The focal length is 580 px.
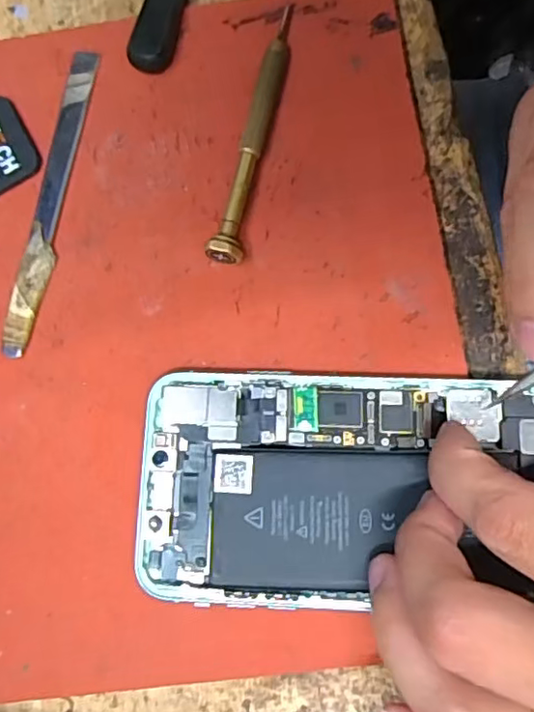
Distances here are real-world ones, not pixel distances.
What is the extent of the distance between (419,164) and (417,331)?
6.5 cm

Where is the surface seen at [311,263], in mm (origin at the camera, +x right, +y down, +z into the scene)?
(17, -35, 216)

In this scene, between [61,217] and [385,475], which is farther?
[61,217]

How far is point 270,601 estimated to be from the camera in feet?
0.63

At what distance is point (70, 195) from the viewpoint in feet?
0.74

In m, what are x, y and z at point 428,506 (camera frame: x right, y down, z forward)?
(0.048, 0.045, 0.177)

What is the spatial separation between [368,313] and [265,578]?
9.7 cm

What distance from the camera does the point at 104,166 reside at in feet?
0.75

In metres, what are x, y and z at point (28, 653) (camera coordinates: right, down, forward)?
(-0.080, 0.099, 0.199)

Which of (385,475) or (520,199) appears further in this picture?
(385,475)

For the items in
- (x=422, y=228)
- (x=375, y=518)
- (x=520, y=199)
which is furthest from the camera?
(x=422, y=228)

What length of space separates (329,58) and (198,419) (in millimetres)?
152

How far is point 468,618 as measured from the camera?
0.461 feet

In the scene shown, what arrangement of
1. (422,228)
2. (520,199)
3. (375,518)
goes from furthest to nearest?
(422,228) > (375,518) > (520,199)

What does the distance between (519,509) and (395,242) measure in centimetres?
10.5

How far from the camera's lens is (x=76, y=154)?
0.23m

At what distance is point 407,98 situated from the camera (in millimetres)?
223

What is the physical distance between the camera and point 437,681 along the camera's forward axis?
0.15 meters

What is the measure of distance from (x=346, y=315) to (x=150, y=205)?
0.09 metres

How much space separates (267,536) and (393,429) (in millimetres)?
55

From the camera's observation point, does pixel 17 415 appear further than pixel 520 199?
Yes

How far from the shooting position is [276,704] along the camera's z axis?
198mm

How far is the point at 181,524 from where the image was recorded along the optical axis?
202 millimetres
